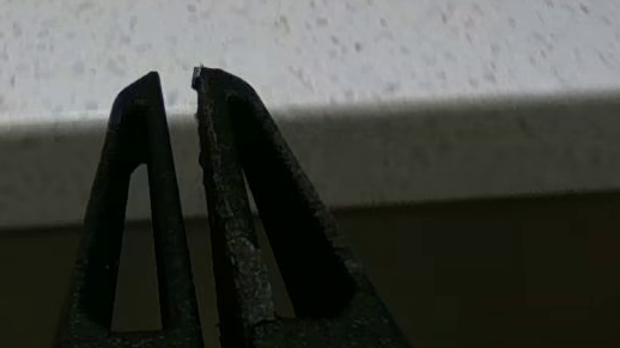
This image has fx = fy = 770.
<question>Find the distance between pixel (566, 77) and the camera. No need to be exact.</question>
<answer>around 21cm</answer>
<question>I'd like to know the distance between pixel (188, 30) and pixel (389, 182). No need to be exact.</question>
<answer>around 7cm</answer>
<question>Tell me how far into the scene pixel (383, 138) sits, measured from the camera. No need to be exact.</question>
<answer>around 21cm</answer>
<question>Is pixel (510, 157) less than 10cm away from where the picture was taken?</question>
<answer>no</answer>
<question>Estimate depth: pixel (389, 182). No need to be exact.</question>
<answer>around 22cm</answer>
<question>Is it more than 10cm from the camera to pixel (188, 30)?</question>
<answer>yes</answer>
